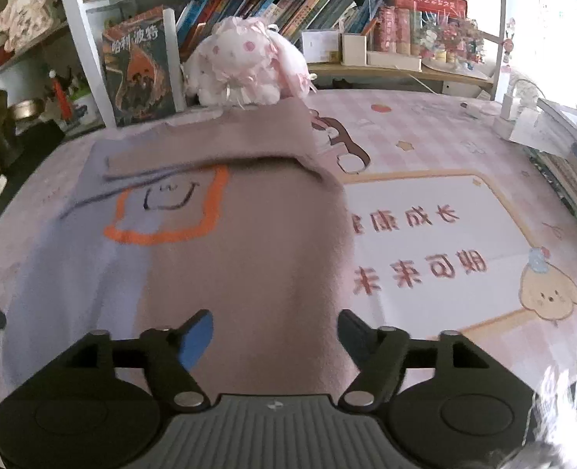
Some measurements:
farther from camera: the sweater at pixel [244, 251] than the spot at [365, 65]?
nope
